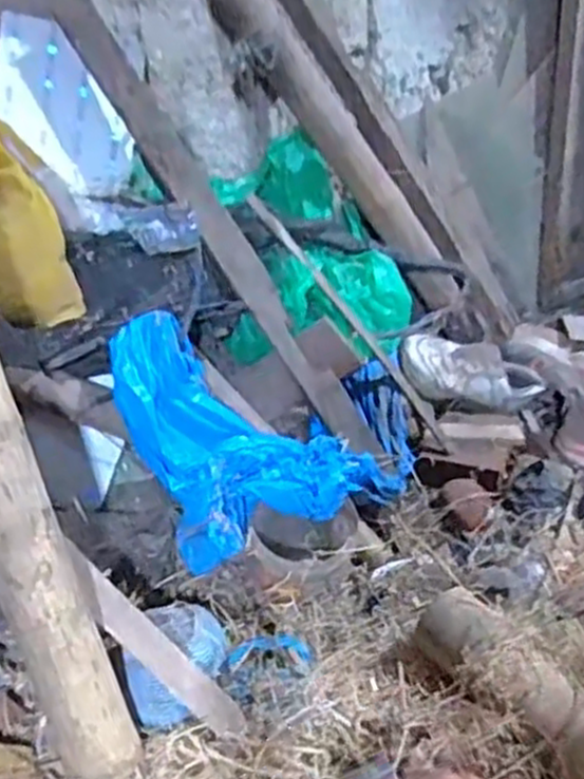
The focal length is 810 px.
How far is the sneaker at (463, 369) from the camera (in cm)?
129.2
